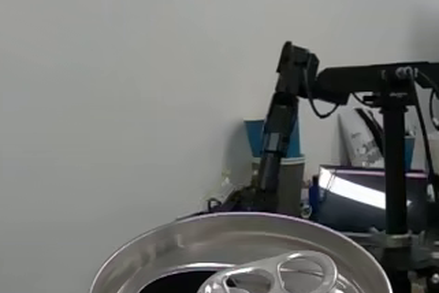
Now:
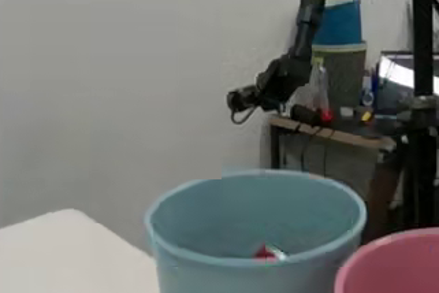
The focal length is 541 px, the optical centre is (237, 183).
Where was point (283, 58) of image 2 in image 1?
[246, 191]
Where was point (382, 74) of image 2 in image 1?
[322, 187]
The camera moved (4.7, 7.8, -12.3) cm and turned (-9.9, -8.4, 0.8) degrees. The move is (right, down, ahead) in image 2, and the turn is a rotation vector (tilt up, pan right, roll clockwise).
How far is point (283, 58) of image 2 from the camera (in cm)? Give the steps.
In image 1: (246, 191)
Lens distortion: small
With the camera's turn undone = (246, 191) rotated by (9.9, 8.4, -0.8) degrees = (326, 95)
Parallax in x = 326 - 283 = 43 px
Pixels from centre = 326 - 237 = 89 px
Depth = (focal length * move right - pixels from centre * move ahead) / parallax = (541 * 4.7 - 89 * (-12.3)) / 43 = (2542.7 - (-1094.7)) / 43 = 3637.4 / 43 = 84.6 cm
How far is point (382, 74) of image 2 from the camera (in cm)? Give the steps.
In image 1: (322, 187)
Lens distortion: small
With the camera's turn undone = (322, 187) rotated by (9.9, 8.4, -0.8) degrees = (407, 89)
Parallax in x = 407 - 382 = 25 px
Pixels from centre = 407 - 237 = 170 px
Depth = (focal length * move right - pixels from centre * move ahead) / parallax = (541 * 4.7 - 170 * (-12.3)) / 25 = (2542.7 - (-2091)) / 25 = 4633.7 / 25 = 185.3 cm
